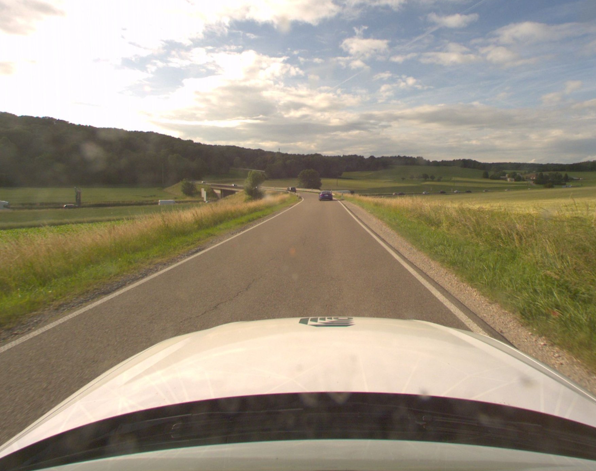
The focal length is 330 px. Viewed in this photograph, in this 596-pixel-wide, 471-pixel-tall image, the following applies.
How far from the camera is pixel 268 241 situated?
34.5ft

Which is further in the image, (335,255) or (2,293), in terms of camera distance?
(335,255)

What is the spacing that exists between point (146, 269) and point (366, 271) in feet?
15.2

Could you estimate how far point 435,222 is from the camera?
46.1ft

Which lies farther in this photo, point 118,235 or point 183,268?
point 118,235

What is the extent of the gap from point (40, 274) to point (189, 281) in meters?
2.96

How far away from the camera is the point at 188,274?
21.7 feet

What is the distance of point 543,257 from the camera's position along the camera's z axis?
6270 mm

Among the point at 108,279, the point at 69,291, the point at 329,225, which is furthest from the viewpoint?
the point at 329,225

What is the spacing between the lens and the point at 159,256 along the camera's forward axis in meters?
8.51

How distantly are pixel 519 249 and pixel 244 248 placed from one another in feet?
22.7

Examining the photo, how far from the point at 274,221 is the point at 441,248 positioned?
11.2 metres

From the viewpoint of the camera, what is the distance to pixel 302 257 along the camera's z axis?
308 inches

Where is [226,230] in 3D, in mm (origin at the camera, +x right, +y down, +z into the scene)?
(-2895, -251, 13962)

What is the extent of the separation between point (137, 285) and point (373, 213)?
687 inches

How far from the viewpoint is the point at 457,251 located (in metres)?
7.39

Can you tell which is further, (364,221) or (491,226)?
(364,221)

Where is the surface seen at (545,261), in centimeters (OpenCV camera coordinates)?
(476, 50, 612)

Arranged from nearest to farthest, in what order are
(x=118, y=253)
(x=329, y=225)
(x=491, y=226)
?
(x=491, y=226), (x=118, y=253), (x=329, y=225)

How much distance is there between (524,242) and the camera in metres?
7.06

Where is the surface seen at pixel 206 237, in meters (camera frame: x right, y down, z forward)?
(-3.15, 0.02, 11.92)

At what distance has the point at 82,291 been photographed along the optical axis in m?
5.72

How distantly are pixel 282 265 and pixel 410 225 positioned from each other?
26.1 feet
